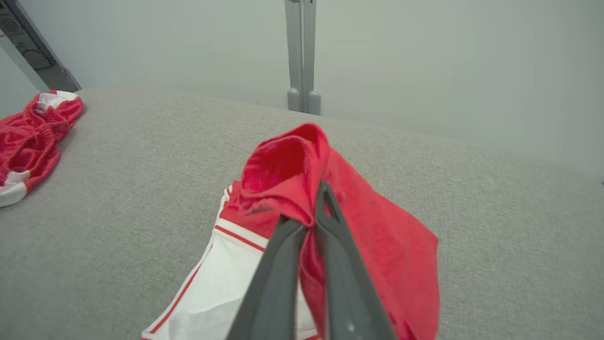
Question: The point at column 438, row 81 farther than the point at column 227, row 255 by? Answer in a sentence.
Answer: The distance from the camera to the point at column 438, row 81 exceeds that to the point at column 227, row 255 by 36cm.

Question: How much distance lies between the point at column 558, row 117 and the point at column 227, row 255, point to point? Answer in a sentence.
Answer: The segment joining the point at column 558, row 117 and the point at column 227, row 255 has a length of 83cm.

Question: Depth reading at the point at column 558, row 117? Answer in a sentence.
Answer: Seen from the camera, the point at column 558, row 117 lies at a depth of 56cm.

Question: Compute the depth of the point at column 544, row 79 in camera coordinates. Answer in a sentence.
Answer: The camera depth at the point at column 544, row 79 is 51cm.

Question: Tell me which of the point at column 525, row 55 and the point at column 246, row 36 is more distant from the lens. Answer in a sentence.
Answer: Looking at the point at column 525, row 55 and the point at column 246, row 36, the one further back is the point at column 246, row 36.

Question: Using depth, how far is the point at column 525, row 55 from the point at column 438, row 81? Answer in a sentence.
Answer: The vector from the point at column 525, row 55 to the point at column 438, row 81 has a length of 18cm.

